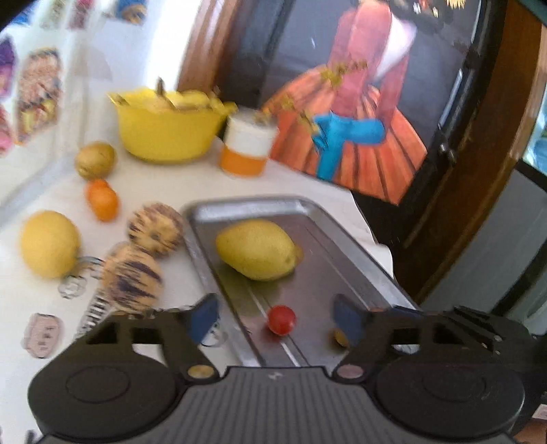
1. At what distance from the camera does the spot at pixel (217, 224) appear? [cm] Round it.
approximately 29 cm
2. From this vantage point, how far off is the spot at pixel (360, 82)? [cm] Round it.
approximately 61 cm
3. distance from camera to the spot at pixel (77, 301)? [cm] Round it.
approximately 15 cm
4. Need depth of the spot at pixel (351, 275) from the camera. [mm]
approximately 281 mm
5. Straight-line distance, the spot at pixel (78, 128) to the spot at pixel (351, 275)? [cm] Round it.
approximately 42 cm
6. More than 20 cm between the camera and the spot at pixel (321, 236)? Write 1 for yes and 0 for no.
1
